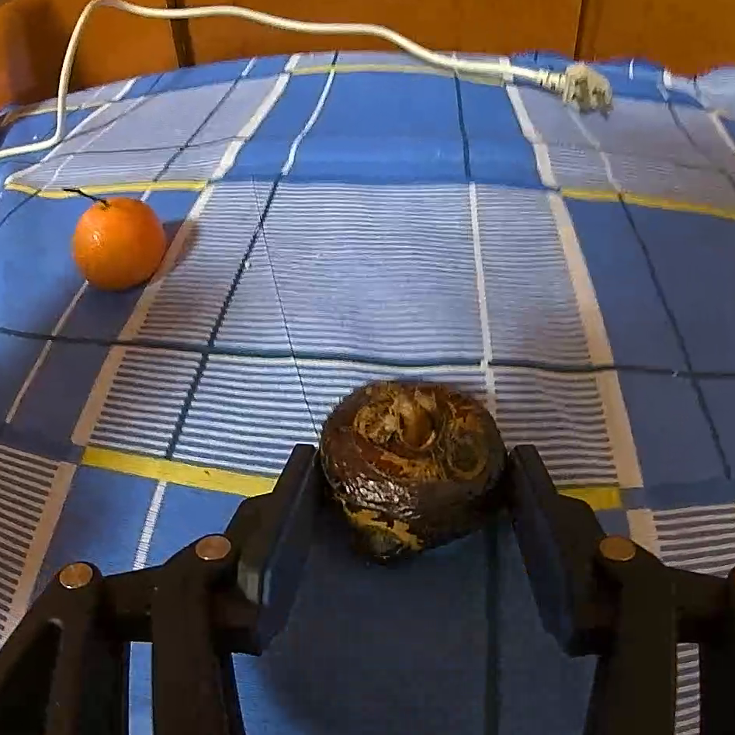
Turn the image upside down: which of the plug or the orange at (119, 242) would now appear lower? the plug
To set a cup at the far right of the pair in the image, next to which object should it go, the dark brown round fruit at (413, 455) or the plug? the plug
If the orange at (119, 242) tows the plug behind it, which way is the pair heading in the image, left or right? left
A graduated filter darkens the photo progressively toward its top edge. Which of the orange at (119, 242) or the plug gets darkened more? the plug
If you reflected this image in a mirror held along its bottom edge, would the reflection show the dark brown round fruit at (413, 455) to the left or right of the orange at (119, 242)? right
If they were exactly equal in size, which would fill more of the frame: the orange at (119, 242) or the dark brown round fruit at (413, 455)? the dark brown round fruit
